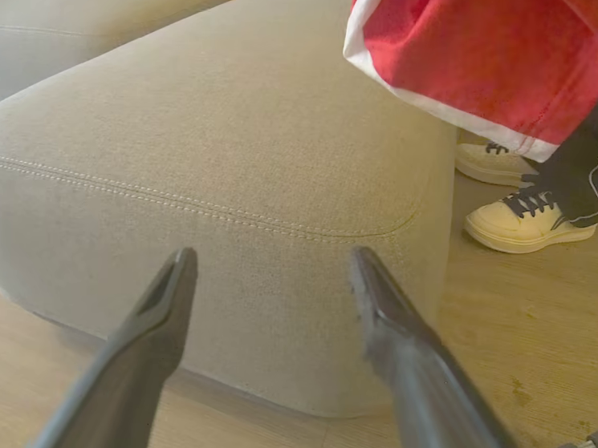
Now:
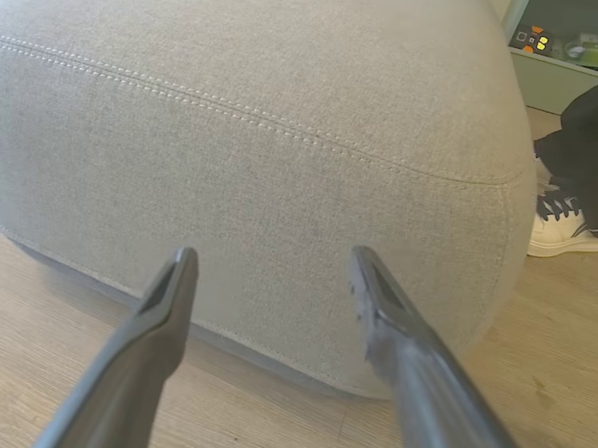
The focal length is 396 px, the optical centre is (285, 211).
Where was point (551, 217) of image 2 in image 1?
[526, 214]
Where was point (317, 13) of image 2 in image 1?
[241, 89]
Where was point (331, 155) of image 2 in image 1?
[242, 228]
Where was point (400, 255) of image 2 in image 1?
[311, 302]
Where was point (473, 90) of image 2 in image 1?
[372, 145]
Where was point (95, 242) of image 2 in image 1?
[84, 306]
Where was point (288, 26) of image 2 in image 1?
[213, 110]
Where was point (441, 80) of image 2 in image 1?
[342, 142]
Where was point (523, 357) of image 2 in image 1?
[502, 358]
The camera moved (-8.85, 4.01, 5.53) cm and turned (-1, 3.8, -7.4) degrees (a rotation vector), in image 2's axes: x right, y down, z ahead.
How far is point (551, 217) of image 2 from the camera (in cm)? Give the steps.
Match in image 1: (526, 214)
Lens distortion: small
Without the rotation = (526, 214) rotated by (1, -3.8, 7.4) degrees = (489, 235)
Disparity in x = 489 - 551 = -62 px
Pixels from centre = 489 - 285 = 204 px
Depth = (focal length × move right - pixels from centre × move ahead) / disparity = (396 × (-8.85) - 204 × 5.53) / (-62) = (-3504.6 - 1128.12) / (-62) = -4632.72 / (-62) = 74.7 cm
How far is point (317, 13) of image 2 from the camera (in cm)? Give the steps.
Match in image 1: (241, 89)
Lens distortion: small
Without the rotation = (241, 89) rotated by (1, -3.8, 7.4) degrees = (231, 74)
Disparity in x = 231 - 317 = -86 px
Pixels from centre = 231 - 285 = -54 px
Depth = (focal length × move right - pixels from centre × move ahead) / disparity = (396 × (-8.85) - (-54) × 5.53) / (-86) = (-3504.6 - (-298.62)) / (-86) = -3205.98 / (-86) = 37.3 cm
